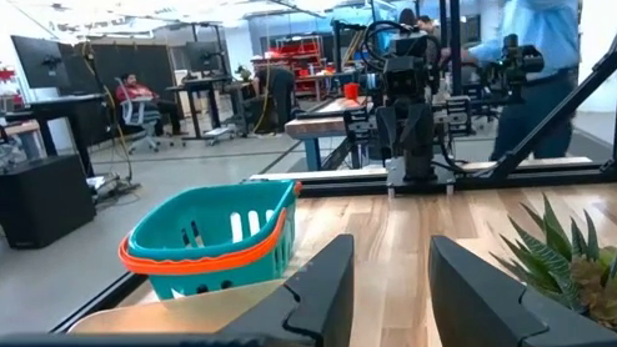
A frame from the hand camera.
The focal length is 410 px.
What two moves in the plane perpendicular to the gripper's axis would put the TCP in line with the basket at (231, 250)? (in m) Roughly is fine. Move 0.14 metres left and 0.14 metres down.
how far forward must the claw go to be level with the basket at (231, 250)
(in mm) 250 millimetres more.
